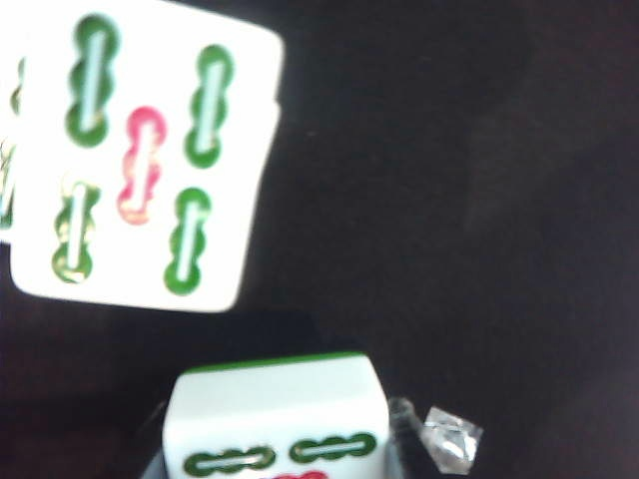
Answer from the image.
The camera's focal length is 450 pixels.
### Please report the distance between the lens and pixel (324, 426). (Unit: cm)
approx. 8.4 cm

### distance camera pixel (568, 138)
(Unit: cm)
approx. 12.7 cm

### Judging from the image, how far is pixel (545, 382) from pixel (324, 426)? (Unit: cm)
approx. 9.6 cm

